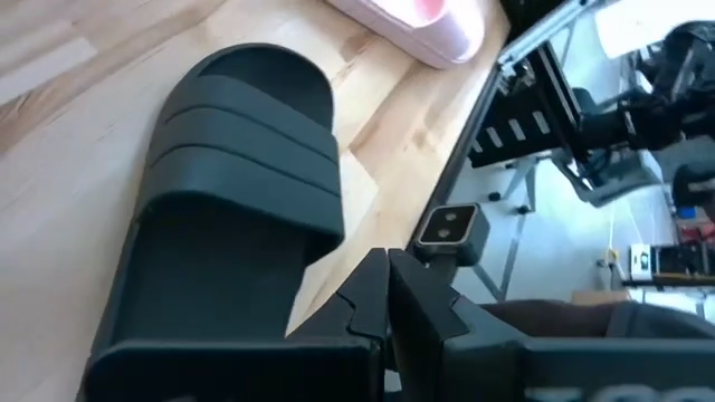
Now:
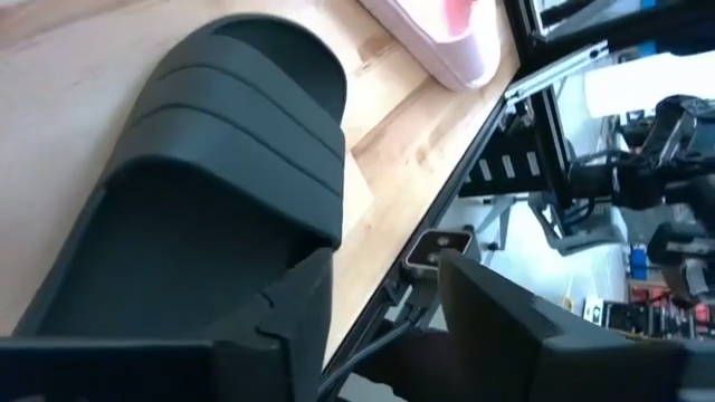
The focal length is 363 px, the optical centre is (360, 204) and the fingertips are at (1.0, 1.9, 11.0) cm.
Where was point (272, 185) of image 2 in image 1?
[275, 197]
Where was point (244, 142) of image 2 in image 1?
[245, 165]
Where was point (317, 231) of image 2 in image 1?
[323, 230]
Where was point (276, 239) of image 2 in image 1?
[290, 243]
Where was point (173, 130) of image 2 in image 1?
[185, 166]
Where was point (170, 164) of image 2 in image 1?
[188, 195]
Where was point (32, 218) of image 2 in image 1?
[84, 260]
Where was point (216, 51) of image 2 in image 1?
[206, 91]
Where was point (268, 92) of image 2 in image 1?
[257, 116]
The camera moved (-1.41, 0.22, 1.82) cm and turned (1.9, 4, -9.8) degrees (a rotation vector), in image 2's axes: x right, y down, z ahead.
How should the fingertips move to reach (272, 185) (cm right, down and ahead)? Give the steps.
Match in image 1: (275, 197)
Lens distortion: small
With the camera's turn undone = (275, 197) rotated by (-1.9, -4, 9.8) degrees = (249, 192)
Parallax in x = 249 - 272 = -23 px
Pixels from centre = 249 - 360 = -111 px
Depth = (focal length * move right - pixels from centre * move ahead) / parallax = (363 * (-1.41) - (-111) * 1.82) / (-23) = (-511.83 - (-202.02)) / (-23) = -309.81 / (-23) = 13.5 cm
Right of the camera = (x - centre x) * depth / focal length = (272 - 360) * 13.5 / 363 = -3.3 cm
Down from the camera = (y - centre y) * depth / focal length = (185 - 204) * 13.5 / 363 = -0.7 cm
Offset = (right, down, depth) - fingertips = (-3.3, -0.7, 13.5) - (1.0, 1.9, 11.0) = (-4.3, -2.6, 2.5) cm
Between the fingers? no
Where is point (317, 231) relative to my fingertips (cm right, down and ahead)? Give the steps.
Match in image 1: (323, 230)
Lens distortion: small
With the camera's turn undone = (323, 230) rotated by (-1.9, -4, 9.8) degrees = (292, 233)
Parallax in x = 292 - 317 = -25 px
Pixels from centre = 292 - 360 = -68 px
Depth = (focal length * move right - pixels from centre * move ahead) / parallax = (363 * (-1.41) - (-68) * 1.82) / (-25) = (-511.83 - (-123.76)) / (-25) = -388.07 / (-25) = 15.5 cm
Right of the camera = (x - centre x) * depth / focal length = (317 - 360) * 15.5 / 363 = -1.8 cm
Down from the camera = (y - centre y) * depth / focal length = (231 - 204) * 15.5 / 363 = 1.2 cm
Offset = (right, down, depth) - fingertips = (-1.8, 1.2, 15.5) - (1.0, 1.9, 11.0) = (-2.8, -0.7, 4.5) cm
Between the fingers? no
